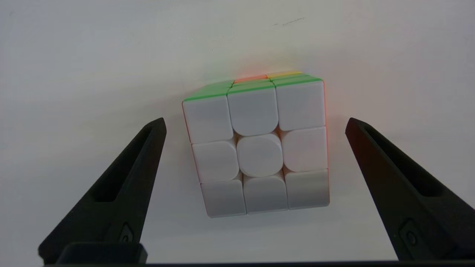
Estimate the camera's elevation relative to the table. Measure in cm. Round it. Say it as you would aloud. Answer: Fifteen centimetres.
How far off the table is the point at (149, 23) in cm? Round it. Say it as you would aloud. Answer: Zero centimetres.
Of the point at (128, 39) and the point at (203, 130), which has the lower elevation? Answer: The point at (128, 39).
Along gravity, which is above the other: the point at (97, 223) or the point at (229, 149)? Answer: The point at (97, 223).
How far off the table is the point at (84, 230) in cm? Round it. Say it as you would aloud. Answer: Ten centimetres.
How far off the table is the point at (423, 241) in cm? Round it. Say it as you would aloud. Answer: Nine centimetres.
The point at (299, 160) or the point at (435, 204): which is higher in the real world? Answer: The point at (435, 204).
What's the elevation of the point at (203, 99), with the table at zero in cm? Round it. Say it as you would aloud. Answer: Five centimetres.
